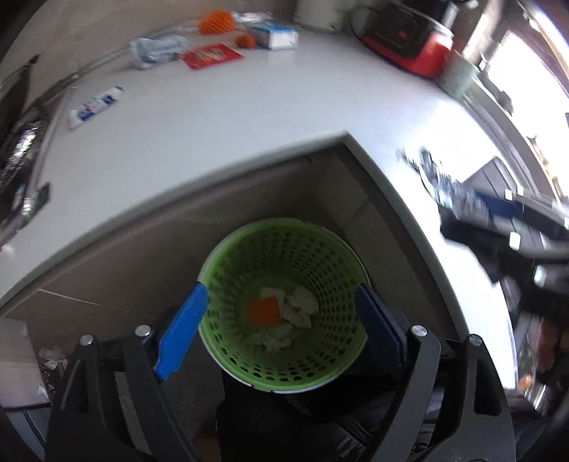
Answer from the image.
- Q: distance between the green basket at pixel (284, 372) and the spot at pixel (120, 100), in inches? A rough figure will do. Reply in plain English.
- The green basket at pixel (284, 372) and the spot at pixel (120, 100) are 21 inches apart.
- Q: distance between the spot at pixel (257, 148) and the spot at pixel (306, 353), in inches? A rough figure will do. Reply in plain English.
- The spot at pixel (257, 148) and the spot at pixel (306, 353) are 15 inches apart.
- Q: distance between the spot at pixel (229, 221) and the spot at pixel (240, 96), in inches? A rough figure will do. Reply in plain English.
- The spot at pixel (229, 221) and the spot at pixel (240, 96) are 7 inches apart.
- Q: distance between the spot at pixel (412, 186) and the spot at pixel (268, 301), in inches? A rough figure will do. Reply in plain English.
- The spot at pixel (412, 186) and the spot at pixel (268, 301) are 16 inches apart.
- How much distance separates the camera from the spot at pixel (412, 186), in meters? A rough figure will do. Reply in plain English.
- The estimated depth of the spot at pixel (412, 186) from the camera is 0.21 meters.
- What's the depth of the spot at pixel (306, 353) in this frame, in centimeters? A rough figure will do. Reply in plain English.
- The distance between the lens and the spot at pixel (306, 353) is 39 centimeters.
